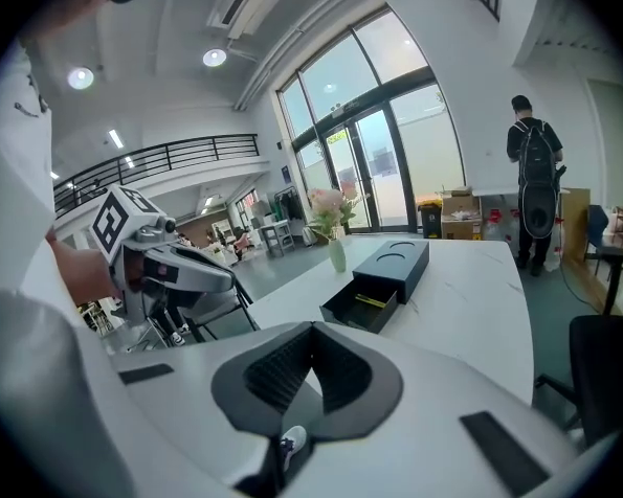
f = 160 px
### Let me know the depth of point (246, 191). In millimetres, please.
It's roughly 5274 mm from the lens.

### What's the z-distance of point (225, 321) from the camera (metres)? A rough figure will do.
That's 1.75 m.

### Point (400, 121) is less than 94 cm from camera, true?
No

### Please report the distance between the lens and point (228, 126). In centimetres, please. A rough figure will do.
The depth is 369 cm.

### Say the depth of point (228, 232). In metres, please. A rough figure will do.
It's about 5.74 m away.

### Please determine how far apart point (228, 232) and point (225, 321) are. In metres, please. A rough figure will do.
About 4.78 m.

